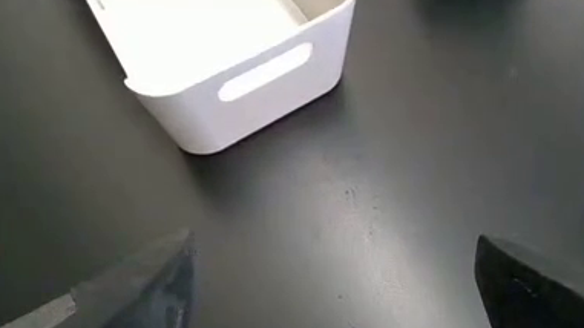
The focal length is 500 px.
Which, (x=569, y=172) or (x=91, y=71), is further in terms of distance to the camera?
(x=91, y=71)

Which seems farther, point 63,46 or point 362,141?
point 63,46

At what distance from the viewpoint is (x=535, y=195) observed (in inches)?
11.33

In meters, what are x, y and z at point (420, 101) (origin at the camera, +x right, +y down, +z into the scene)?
(0.084, -0.041, 0.324)

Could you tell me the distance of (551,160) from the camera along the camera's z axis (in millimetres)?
297

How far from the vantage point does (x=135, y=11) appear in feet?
1.25

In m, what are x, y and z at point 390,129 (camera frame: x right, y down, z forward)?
(0.063, -0.022, 0.317)

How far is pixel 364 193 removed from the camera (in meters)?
0.30

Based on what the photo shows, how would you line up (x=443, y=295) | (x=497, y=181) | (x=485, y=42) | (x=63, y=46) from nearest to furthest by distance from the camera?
(x=443, y=295) < (x=497, y=181) < (x=485, y=42) < (x=63, y=46)

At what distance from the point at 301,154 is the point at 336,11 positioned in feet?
0.31

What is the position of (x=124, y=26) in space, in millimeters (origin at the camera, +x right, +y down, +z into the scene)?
(-127, -104, 376)

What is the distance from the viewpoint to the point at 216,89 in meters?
0.26

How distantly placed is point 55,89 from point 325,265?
23.5cm

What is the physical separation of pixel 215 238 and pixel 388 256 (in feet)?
0.33

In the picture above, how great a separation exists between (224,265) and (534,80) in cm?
23.1

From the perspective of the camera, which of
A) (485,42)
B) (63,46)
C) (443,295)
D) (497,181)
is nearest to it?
(443,295)

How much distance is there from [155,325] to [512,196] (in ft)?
0.84

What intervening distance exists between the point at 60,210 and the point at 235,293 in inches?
5.04

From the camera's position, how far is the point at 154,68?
1.166ft

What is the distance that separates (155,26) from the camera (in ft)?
1.22

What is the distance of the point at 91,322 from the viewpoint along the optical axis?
0.07 meters

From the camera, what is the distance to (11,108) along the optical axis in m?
0.35

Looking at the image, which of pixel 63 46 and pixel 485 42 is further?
pixel 63 46
